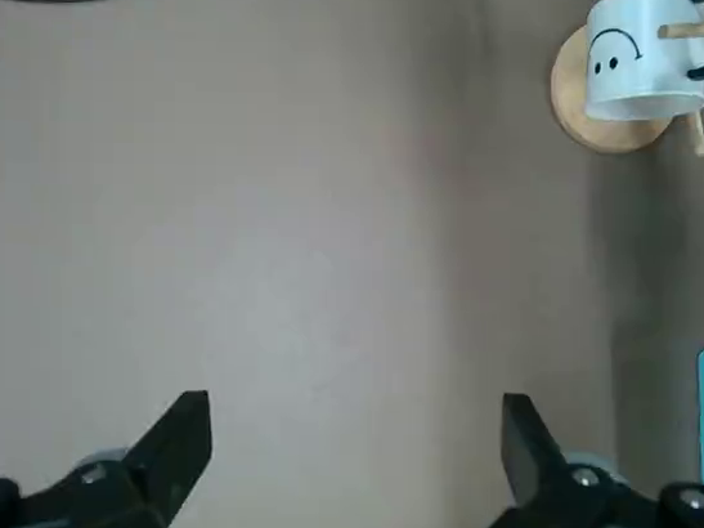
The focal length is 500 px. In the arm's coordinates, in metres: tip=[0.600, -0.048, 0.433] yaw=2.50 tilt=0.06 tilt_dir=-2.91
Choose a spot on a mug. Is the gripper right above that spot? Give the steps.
Mug: at (642, 75)
Going straight down, the gripper lands at: (371, 250)
Error right in the picture ~ 0.208 m
Error up in the picture ~ 0.153 m
Picture right, in the arm's axes = (cos(yaw), sin(yaw)) = (cos(2.50), sin(2.50)) = (-0.801, 0.598)
Picture up, in the arm's axes = (-sin(yaw), cos(yaw)) = (-0.598, -0.801)
Move = error right * picture right + error up * picture up = 0.208 * (-0.801, 0.598) + 0.153 * (-0.598, -0.801) = (-0.258, 0.002) m
Target = tip + move = (0.600, -0.048) + (-0.258, 0.002) = (0.342, -0.046) m
Length of the move = sqrt((-0.258)**2 + 0.002**2) = 0.258 m
Lined up (within 0.02 m)? 0.258 >= 0.02, so no
